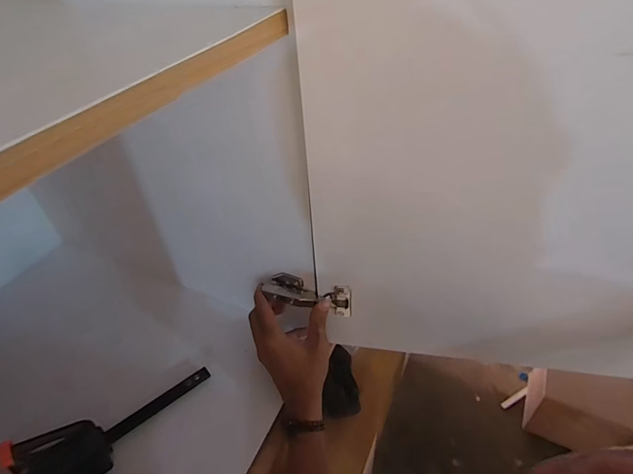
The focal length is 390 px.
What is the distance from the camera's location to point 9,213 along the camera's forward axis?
2.351ft

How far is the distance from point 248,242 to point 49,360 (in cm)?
59.4

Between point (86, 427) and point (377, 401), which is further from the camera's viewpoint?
point (377, 401)

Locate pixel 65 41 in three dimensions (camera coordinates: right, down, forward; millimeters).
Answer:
(-253, -197, 386)

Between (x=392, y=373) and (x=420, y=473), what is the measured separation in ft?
2.483

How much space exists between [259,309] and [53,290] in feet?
1.896

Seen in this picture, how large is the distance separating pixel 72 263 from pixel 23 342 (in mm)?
180

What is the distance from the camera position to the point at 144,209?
1.926 feet

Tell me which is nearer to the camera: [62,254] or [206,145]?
[206,145]

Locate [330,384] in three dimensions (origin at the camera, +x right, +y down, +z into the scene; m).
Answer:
(0.061, 0.644, 1.677)

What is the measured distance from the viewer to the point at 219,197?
535mm

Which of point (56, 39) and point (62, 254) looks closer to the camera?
point (56, 39)

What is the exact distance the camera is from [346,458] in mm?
1602

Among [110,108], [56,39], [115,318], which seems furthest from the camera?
[115,318]

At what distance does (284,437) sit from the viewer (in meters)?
0.477

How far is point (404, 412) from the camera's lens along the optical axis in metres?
2.484

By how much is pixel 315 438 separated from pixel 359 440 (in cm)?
133.8

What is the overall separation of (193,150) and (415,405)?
98.38 inches

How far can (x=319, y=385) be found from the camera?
0.475 metres

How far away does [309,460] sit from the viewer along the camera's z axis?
0.456 m

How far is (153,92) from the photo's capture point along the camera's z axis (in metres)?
0.202

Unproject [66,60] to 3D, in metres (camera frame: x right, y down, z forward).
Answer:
(-0.252, -0.178, 0.386)

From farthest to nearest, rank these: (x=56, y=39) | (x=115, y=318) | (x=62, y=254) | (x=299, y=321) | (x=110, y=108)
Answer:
(x=62, y=254) > (x=115, y=318) > (x=299, y=321) > (x=56, y=39) > (x=110, y=108)
